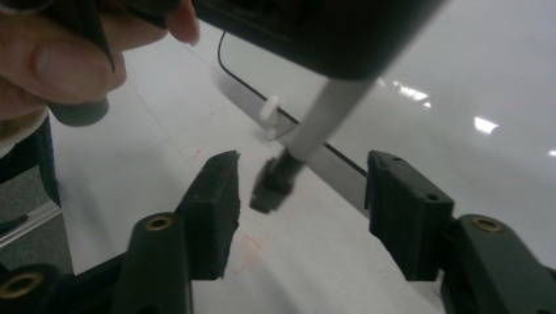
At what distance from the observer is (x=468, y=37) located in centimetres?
32.4

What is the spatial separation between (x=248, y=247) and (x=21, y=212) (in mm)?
1719

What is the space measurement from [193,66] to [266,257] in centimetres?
27.7

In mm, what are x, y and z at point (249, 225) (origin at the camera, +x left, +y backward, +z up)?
(20, -204, -49)

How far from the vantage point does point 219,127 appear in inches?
11.01

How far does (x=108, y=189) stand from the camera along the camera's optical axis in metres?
0.25

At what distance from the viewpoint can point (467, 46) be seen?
12.33 inches

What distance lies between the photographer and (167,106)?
31.7 cm

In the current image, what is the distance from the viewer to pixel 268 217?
20.5 centimetres

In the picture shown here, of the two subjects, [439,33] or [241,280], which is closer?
[241,280]

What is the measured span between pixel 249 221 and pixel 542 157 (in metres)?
0.22

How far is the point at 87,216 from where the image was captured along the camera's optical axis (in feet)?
0.77

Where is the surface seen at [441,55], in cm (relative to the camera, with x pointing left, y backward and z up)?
(-17.9, -31.0, 11.1)

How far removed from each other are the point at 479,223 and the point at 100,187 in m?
0.28

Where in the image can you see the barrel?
(321, 118)

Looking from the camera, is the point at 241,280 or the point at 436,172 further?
the point at 436,172

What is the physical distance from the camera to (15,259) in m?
1.20

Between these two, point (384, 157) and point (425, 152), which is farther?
point (425, 152)
